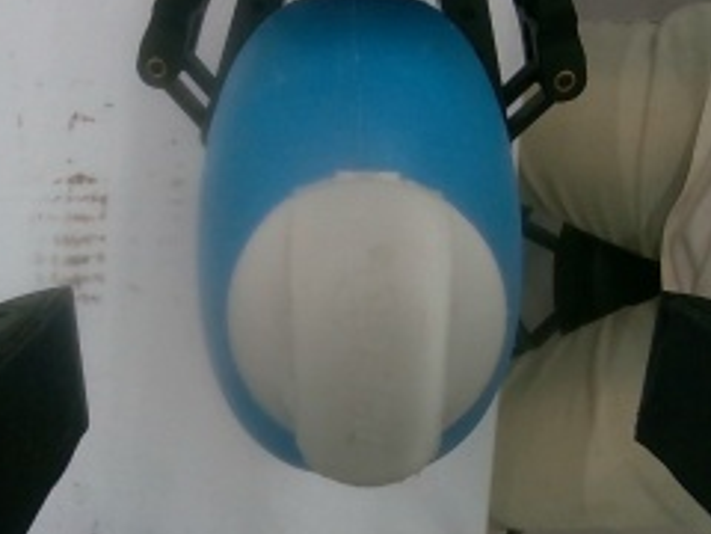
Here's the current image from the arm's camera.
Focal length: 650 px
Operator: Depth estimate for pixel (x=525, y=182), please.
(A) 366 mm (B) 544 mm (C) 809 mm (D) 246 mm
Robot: (B) 544 mm
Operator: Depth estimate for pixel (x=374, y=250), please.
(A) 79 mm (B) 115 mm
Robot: (A) 79 mm
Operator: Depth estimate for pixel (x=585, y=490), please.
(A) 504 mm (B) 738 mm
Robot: (A) 504 mm
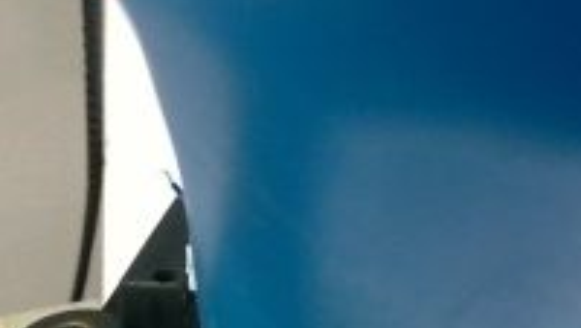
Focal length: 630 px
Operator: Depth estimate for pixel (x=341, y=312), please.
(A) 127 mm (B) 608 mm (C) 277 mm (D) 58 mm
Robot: (D) 58 mm
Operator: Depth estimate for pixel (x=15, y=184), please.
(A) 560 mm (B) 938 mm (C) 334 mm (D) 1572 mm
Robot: (D) 1572 mm
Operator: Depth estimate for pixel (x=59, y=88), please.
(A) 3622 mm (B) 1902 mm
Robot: (B) 1902 mm
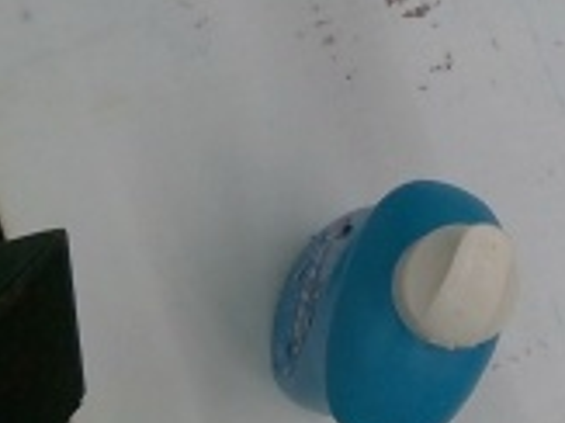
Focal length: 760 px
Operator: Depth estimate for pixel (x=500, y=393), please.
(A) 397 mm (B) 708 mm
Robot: (A) 397 mm
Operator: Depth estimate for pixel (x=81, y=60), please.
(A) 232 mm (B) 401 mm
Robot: (B) 401 mm
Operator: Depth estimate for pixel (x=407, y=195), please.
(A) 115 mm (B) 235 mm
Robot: (B) 235 mm
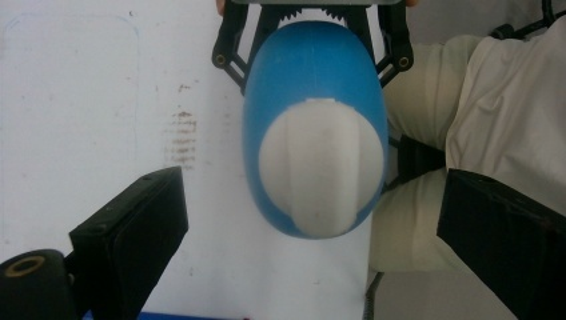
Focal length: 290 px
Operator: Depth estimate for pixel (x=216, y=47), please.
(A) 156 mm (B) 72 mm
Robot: (A) 156 mm
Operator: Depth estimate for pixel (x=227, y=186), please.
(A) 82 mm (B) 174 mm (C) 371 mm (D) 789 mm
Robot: (C) 371 mm
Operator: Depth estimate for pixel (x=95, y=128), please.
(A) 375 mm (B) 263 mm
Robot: (A) 375 mm
